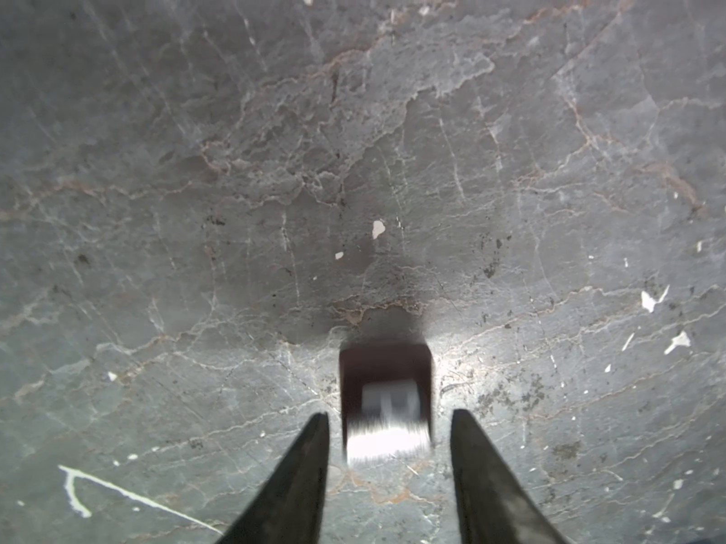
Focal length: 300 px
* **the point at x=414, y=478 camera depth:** 13 centimetres.
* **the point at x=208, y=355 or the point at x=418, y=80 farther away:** The point at x=208, y=355.
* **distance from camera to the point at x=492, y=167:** 10 centimetres.
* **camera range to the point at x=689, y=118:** 9 centimetres.
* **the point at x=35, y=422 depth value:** 13 centimetres.
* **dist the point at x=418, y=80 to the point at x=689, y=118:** 9 centimetres.
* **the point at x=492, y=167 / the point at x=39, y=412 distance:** 19 centimetres.
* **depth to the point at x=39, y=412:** 13 centimetres.
